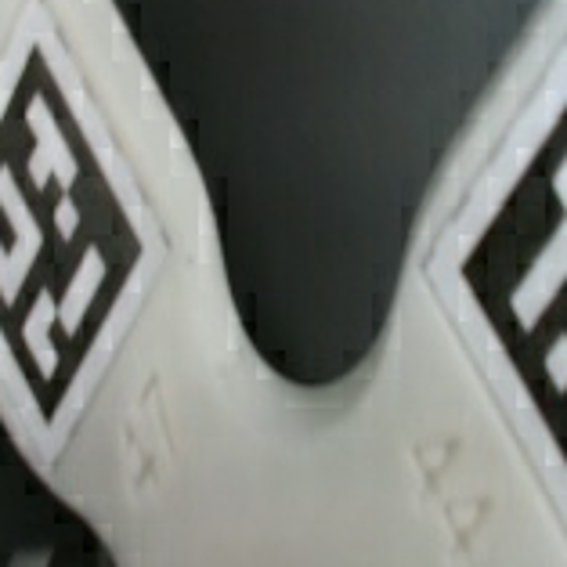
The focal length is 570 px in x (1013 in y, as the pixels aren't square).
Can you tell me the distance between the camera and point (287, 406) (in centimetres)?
7.2

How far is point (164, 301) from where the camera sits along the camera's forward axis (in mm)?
70

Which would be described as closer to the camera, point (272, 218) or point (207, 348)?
point (207, 348)

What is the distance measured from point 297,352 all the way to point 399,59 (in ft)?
0.130

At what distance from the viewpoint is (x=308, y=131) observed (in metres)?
0.115

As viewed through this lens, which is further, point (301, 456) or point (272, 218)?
point (272, 218)

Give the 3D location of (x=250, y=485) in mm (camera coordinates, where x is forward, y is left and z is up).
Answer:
(72, 4, -14)

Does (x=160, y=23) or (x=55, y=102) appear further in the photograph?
(x=160, y=23)

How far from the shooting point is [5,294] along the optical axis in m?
0.072

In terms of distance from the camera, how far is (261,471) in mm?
72

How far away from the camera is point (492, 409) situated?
0.214 feet

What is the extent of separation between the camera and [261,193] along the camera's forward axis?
0.114 meters

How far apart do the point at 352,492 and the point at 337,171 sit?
0.176 feet

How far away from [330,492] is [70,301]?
0.116ft

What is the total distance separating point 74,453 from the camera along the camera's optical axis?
0.074m

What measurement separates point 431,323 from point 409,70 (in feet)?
0.200

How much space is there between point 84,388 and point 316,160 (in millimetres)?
58

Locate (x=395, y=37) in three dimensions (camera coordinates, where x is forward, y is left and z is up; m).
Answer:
(0.118, -0.023, 0.028)

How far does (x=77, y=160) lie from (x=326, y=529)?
1.57 inches

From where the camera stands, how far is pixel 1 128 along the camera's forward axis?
0.070 metres

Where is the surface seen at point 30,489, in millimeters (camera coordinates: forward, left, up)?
(105, 47, -22)
